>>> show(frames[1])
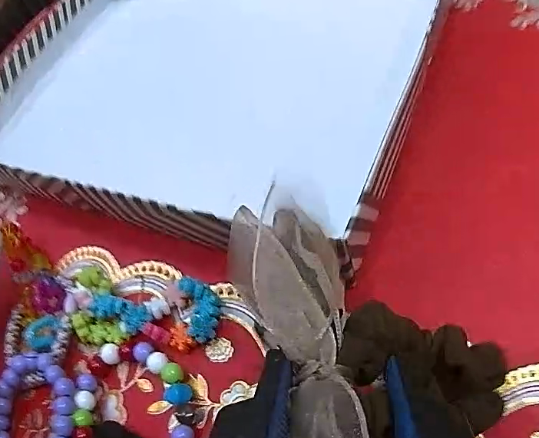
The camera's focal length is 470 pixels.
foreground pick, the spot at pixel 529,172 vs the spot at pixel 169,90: The spot at pixel 529,172
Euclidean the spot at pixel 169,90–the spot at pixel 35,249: 13.2 centimeters
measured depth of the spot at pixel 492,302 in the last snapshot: 17.1 centimeters
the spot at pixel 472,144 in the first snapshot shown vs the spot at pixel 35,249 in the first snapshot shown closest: The spot at pixel 472,144 in the first snapshot shown
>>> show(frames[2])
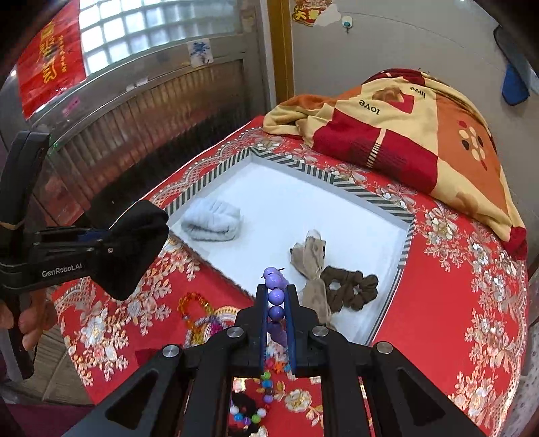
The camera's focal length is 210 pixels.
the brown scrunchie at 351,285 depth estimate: 22.4 centimeters
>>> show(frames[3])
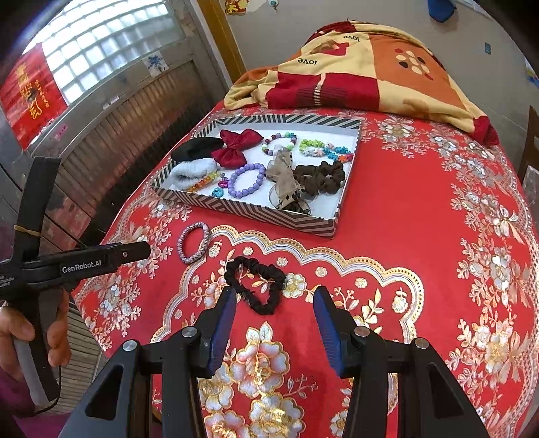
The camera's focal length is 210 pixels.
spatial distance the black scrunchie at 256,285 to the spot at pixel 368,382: 18.3 centimeters
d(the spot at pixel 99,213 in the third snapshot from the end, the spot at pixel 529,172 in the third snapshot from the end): 22.4 centimeters
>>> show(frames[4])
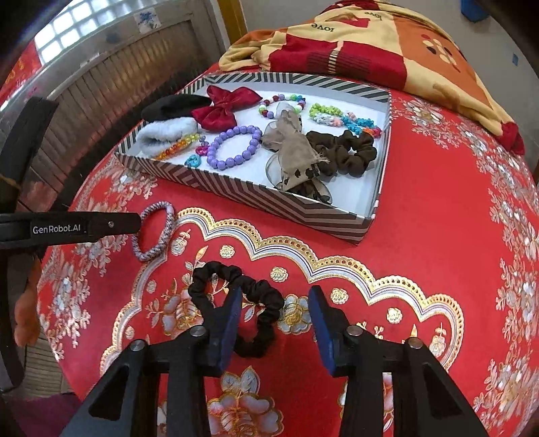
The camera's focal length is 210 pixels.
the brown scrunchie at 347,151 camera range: 16.7 centimeters
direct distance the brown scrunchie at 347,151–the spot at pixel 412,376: 17.5 centimeters
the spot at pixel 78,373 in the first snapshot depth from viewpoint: 20.9 centimeters
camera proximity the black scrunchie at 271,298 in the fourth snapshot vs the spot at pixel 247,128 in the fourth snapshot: The black scrunchie at 271,298 in the fourth snapshot
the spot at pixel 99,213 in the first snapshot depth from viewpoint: 25.3 centimeters
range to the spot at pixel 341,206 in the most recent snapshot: 16.4 centimeters
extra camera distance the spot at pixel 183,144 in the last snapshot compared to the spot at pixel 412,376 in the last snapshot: 17.2 centimeters
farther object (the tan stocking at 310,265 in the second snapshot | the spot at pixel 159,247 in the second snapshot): The tan stocking at 310,265 in the second snapshot
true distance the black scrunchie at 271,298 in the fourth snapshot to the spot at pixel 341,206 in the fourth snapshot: 9.3 centimeters
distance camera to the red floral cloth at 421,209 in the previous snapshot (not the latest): 22.0 centimeters
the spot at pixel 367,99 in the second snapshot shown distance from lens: 39.6 centimeters
